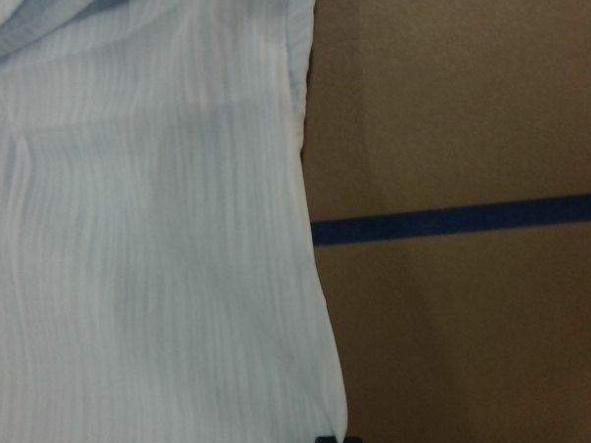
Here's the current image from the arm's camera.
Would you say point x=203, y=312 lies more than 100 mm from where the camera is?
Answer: yes
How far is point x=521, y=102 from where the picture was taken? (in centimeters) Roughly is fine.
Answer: 16 cm
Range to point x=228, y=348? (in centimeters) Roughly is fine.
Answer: 18 cm
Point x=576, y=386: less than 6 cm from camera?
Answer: no
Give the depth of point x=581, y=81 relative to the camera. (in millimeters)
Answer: 160 mm
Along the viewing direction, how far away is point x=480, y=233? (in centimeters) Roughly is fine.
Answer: 17 cm
